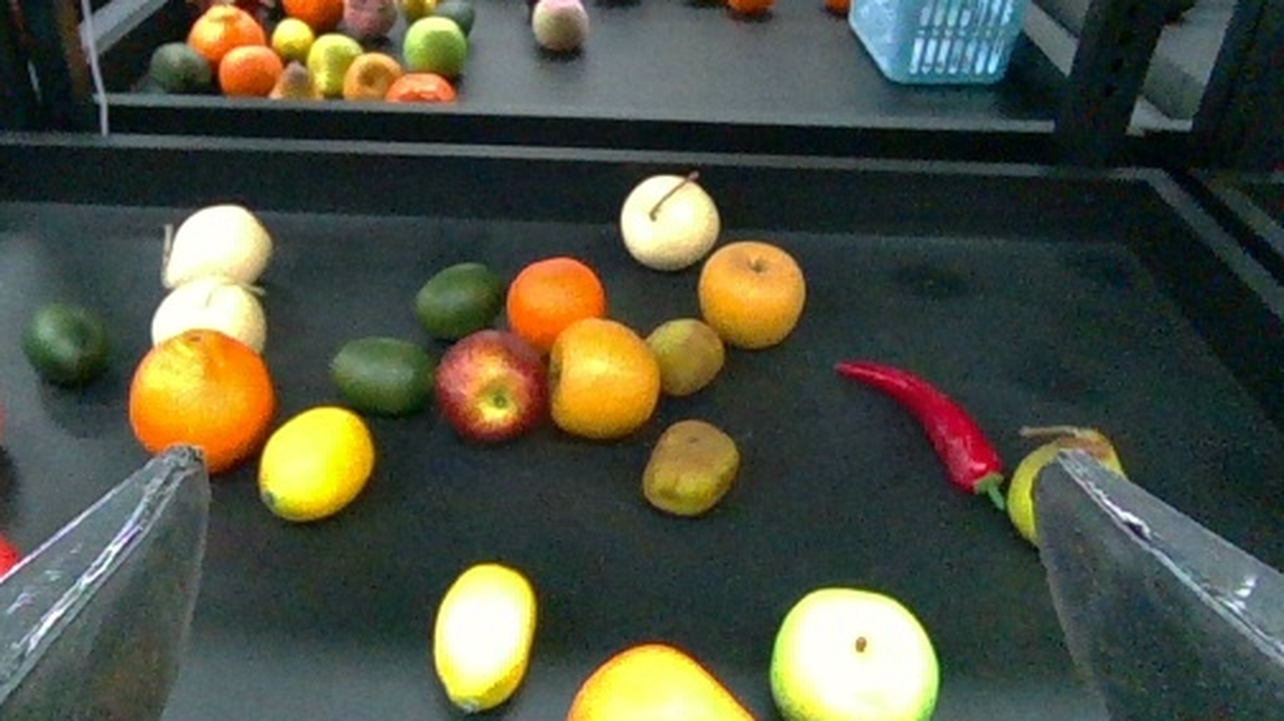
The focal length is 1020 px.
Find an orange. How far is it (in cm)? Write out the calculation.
Position in the image: (202, 391)
Edge pixels: (133, 375), (273, 421)
Span in pixels = sqrt((273 - 133)^2 + (421 - 375)^2) = 147 px
Physical span: about 9.9 cm
Distance from the camera = focal length * physical span / span in pixels = 1020 * 9.9 / 147 = 68.7 cm
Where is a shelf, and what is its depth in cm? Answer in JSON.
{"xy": [887, 261], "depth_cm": 95.7}
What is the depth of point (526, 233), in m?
1.014
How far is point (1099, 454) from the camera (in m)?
0.624
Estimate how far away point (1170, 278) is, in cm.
90.4
